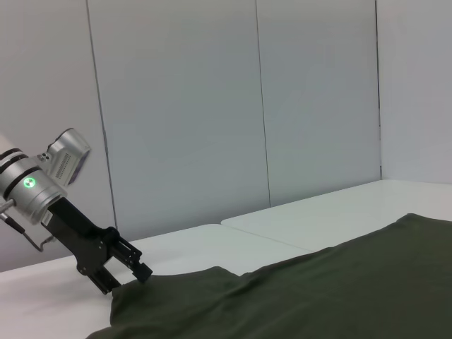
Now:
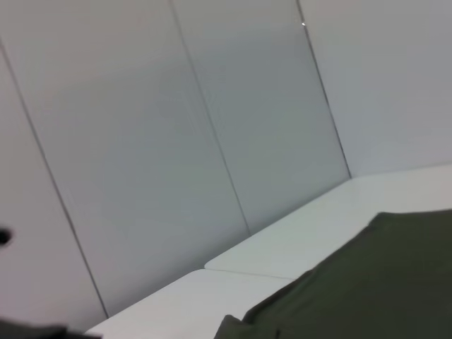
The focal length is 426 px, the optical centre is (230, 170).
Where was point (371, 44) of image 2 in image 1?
[442, 49]
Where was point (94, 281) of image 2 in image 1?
[115, 206]
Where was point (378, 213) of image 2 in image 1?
[409, 214]
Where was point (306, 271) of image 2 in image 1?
[328, 247]
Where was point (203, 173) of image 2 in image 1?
[241, 134]
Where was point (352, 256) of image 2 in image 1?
[376, 244]
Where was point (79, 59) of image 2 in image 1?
out of view
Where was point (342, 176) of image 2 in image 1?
[374, 176]
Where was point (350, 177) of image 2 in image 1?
[381, 178]
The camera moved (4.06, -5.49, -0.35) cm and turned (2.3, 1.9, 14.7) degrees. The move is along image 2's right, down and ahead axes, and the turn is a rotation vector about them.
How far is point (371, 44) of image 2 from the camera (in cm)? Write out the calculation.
In image 1: (442, 49)
Lens distortion: small
Without the rotation = (442, 49) rotated by (-2.3, -1.9, -14.7) degrees = (388, 22)
Shift in y = 22 - 44 = -22 px
Pixels from centre = 22 - 170 = -148 px
Depth = (focal length * move down - pixels from centre * move ahead) / shift = (426 * (-5.49) - (-148) * (-0.35)) / (-22) = (-2338.74 - 51.8) / (-22) = -2390.54 / (-22) = 108.7 cm
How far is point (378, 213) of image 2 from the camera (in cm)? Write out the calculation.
In image 1: (409, 214)
Lens distortion: small
Without the rotation = (409, 214) rotated by (-2.3, -1.9, -14.7) degrees = (401, 186)
Shift in y = 186 - 213 = -27 px
Pixels from centre = 186 - 170 = 16 px
Depth = (focal length * move down - pixels from centre * move ahead) / shift = (426 * (-5.49) - 16 * (-0.35)) / (-27) = (-2338.74 - (-5.6)) / (-27) = -2333.14 / (-27) = 86.4 cm
